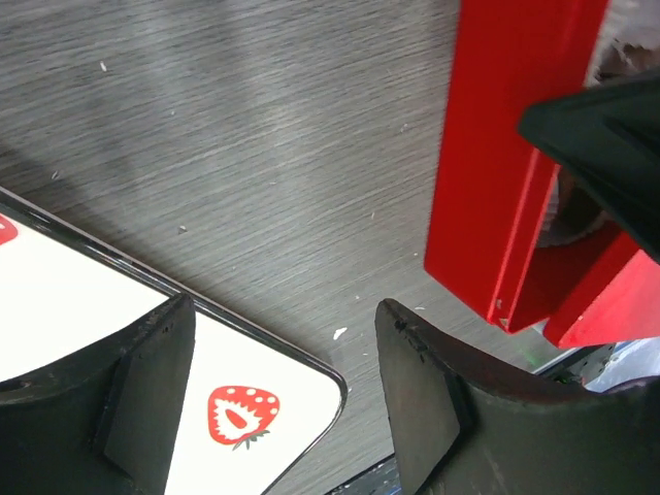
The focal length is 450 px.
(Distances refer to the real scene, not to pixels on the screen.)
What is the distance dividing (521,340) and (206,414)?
0.300m

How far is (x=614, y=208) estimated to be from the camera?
167mm

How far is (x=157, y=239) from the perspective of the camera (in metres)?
0.184

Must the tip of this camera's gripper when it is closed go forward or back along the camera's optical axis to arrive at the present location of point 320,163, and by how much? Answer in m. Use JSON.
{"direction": "forward", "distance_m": 0.059}

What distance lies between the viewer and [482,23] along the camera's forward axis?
198 millimetres

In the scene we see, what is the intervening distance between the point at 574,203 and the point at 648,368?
557mm

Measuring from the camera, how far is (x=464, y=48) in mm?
209

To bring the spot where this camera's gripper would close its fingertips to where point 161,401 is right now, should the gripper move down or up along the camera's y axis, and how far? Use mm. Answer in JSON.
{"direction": "down", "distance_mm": 19}

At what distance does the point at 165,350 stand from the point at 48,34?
4.14 inches

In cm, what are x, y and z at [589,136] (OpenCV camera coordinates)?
(9.2, -4.0, 16.7)

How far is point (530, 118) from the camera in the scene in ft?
0.597

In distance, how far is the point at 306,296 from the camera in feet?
0.810

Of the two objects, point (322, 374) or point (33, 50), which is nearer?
point (33, 50)

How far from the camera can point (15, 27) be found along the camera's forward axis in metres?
0.125

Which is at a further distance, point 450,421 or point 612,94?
point 612,94

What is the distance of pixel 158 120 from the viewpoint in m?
0.160

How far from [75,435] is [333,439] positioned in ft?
1.028

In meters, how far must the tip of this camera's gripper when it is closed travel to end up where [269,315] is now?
0.095

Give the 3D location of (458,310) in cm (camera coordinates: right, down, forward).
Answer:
(9.4, 4.7, 33.9)

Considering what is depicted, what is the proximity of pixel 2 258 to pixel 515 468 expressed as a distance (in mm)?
173

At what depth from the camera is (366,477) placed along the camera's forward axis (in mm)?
413

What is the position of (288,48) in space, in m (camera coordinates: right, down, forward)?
(-0.017, -0.077, 0.173)

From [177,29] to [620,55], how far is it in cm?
21.8

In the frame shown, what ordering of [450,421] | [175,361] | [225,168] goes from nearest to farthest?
[450,421] < [175,361] < [225,168]

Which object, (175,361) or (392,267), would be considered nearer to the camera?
(175,361)

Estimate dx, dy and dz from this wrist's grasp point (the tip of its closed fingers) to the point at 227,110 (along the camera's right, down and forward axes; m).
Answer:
(-0.025, -0.073, 0.024)

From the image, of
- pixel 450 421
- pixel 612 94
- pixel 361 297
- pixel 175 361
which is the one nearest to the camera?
pixel 450 421
